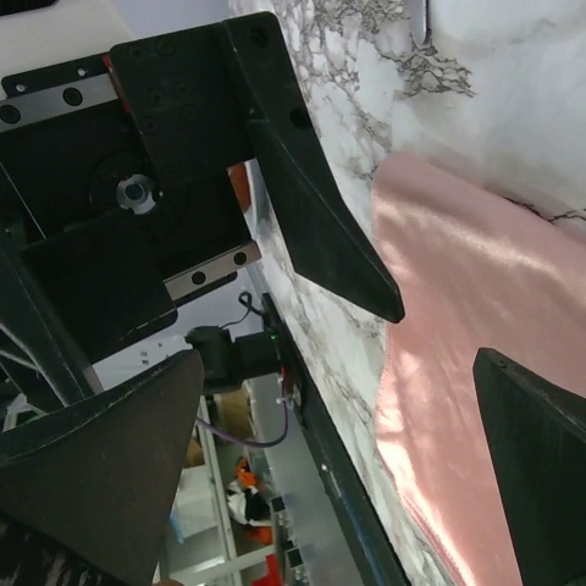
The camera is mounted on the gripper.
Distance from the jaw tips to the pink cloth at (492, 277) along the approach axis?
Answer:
Approximately 0.055m.
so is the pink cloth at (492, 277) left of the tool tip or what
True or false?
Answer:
False.
